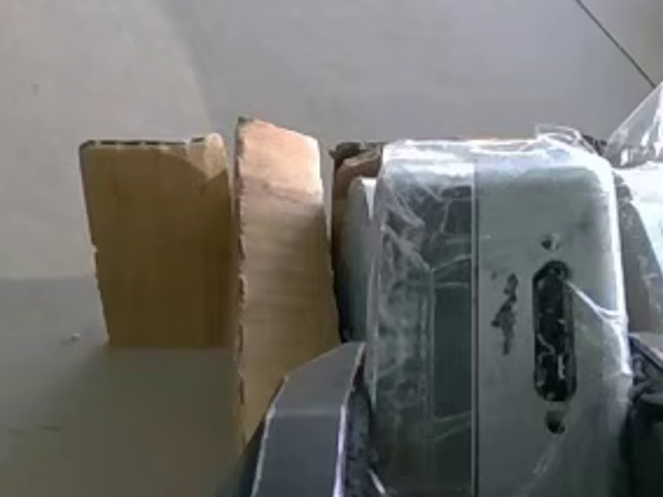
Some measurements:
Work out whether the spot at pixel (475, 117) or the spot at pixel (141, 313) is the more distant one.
the spot at pixel (475, 117)
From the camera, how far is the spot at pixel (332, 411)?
3.2 inches
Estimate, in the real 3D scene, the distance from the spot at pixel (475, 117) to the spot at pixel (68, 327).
4.7 inches
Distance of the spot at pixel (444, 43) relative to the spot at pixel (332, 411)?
8.1 inches
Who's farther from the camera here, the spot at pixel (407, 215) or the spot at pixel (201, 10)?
the spot at pixel (201, 10)
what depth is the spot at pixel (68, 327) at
7.4 inches
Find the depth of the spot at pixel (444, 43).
10.6 inches
